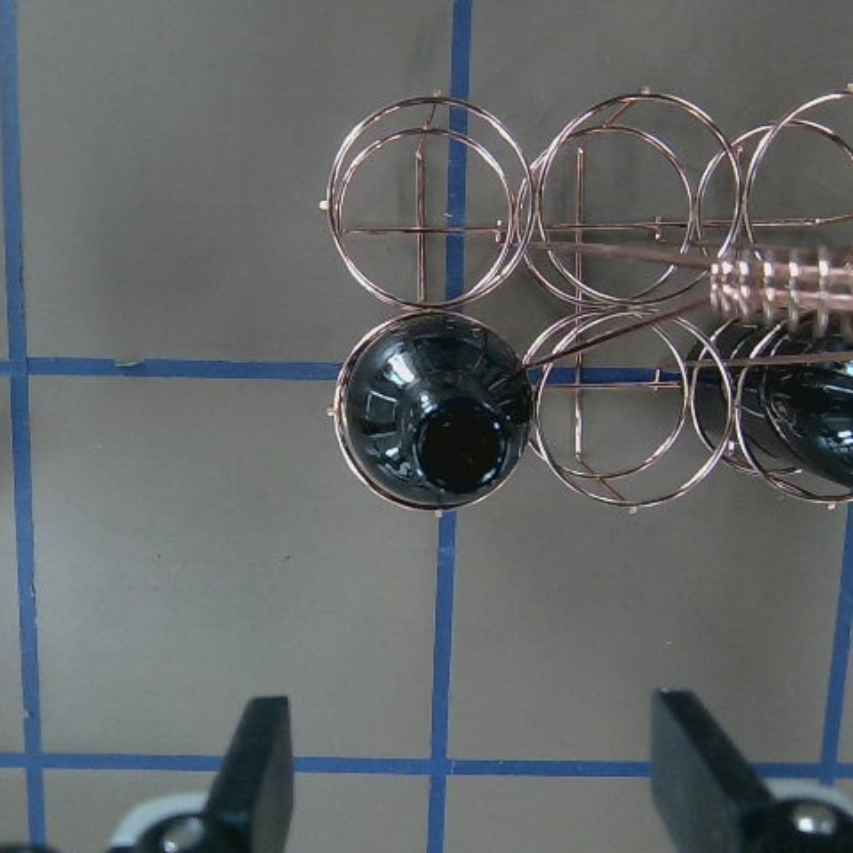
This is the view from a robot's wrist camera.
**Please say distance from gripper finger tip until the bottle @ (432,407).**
That's about 3.3in.

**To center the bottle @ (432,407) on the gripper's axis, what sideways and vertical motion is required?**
Go 0.2in to the left and 2.3in up.

